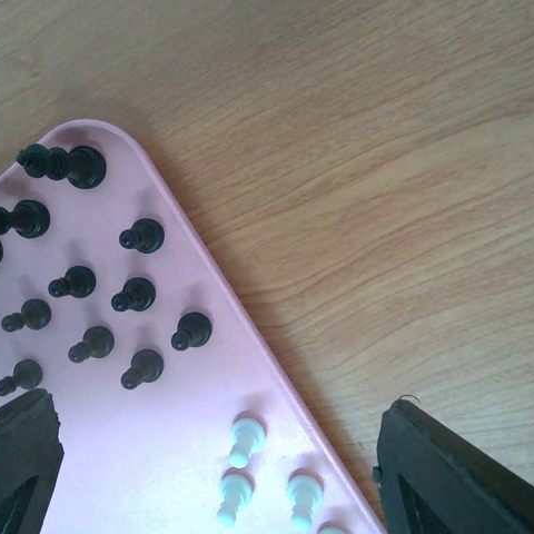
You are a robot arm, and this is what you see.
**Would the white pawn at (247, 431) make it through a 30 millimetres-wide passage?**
Yes.

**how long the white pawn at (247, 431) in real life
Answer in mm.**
Around 21 millimetres, longest side.

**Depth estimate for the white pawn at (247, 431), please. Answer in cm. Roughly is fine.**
I'd estimate 19 centimetres.

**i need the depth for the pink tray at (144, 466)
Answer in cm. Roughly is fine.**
Somewhere near 22 centimetres.

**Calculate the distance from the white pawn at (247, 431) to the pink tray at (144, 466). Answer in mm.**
About 62 millimetres apart.

